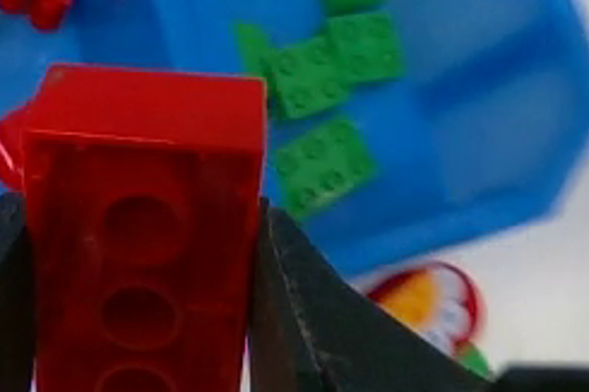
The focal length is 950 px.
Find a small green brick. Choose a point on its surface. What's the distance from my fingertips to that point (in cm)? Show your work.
Where the fingertips would meet: pixel (141, 225), depth ≈ 14.9 cm
Small green brick: pixel (364, 39), depth ≈ 42.8 cm
Ahead = object depth - fingertip depth = 42.8 - 14.9 = 27.9 cm
Right of the fingertips ≈ 8.9 cm
Down from the fingertips ≈ -5.3 cm
Straight-line distance = √(ahead² + right² + down²) = √(27.9² + 8.9² + (-5.3)²) = 29.8 cm
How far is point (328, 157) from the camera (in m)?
0.42
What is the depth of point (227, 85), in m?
0.14
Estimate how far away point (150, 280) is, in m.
0.13
